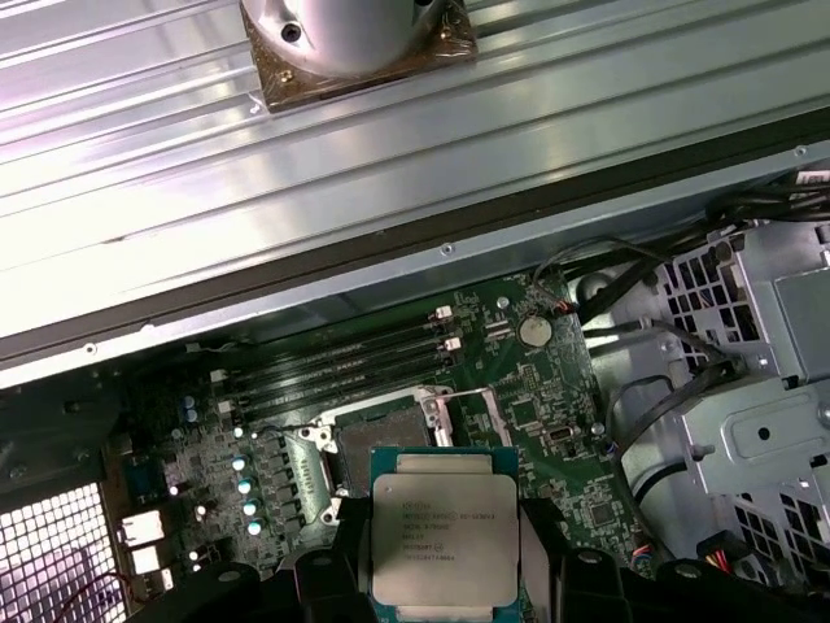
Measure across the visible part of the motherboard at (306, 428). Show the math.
True size ≈ 29.4 cm
Edges: (132, 435), (596, 417)
Size in the image = √((596 − 132)² + (435 − 417)²) = 464 px
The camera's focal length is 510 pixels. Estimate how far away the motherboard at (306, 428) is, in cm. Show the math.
Depth = focal length × true size ÷ size in the image = 510 × 29.4 ÷ 464 = 32.3 cm
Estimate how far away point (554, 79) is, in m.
0.373
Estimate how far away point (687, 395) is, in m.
0.256
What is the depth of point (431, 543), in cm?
14.4
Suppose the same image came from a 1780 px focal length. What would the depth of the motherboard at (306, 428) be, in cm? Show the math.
Depth = focal length × true size ÷ size in the image = 1780 × 29.4 ÷ 464 = 112.8 cm
